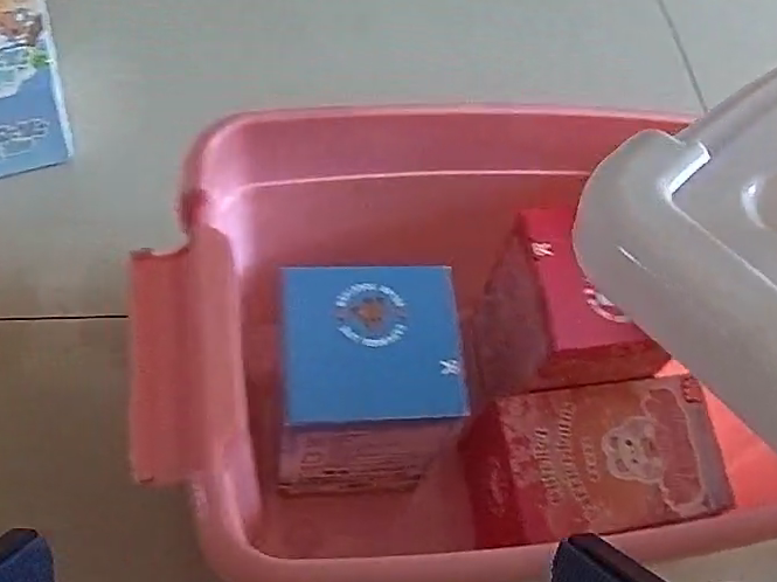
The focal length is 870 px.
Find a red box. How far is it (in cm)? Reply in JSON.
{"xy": [554, 305], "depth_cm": 35.5}
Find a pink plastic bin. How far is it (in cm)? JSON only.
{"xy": [233, 165], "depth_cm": 34.7}
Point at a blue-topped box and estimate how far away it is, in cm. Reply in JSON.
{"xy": [369, 343], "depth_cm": 34.4}
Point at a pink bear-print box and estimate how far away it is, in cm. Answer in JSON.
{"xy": [601, 475], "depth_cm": 36.8}
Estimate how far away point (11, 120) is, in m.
0.458
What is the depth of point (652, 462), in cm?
37.1
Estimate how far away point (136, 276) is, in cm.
33.6
